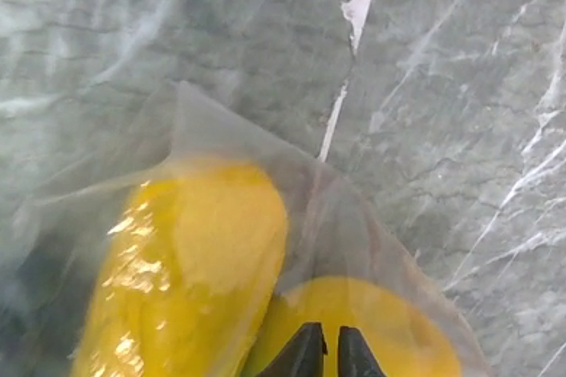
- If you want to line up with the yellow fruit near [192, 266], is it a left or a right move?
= left
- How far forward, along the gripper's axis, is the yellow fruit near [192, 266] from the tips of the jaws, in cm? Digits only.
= 1.4
